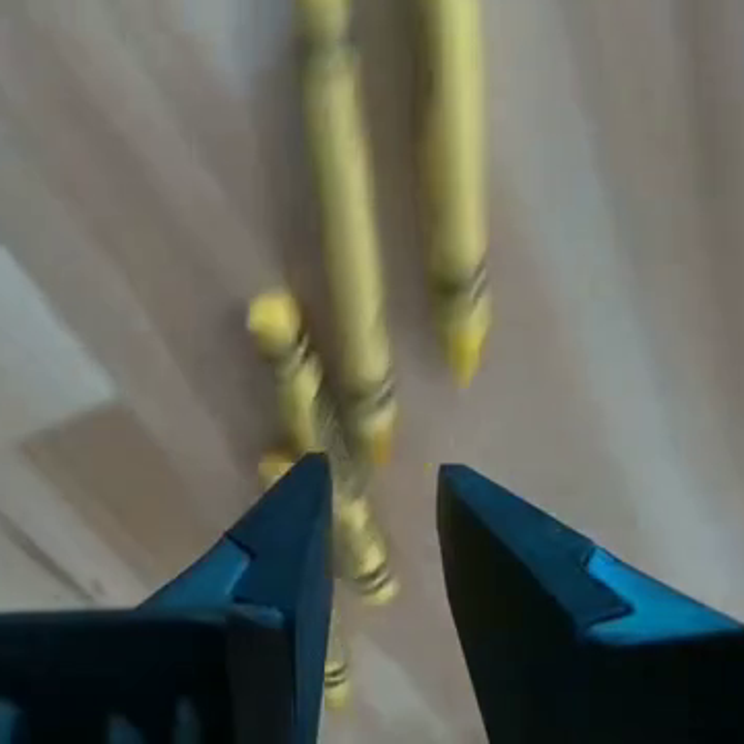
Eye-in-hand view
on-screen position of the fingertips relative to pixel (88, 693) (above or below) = above
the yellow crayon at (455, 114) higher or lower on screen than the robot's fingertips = higher
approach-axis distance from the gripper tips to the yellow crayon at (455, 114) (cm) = 1.5
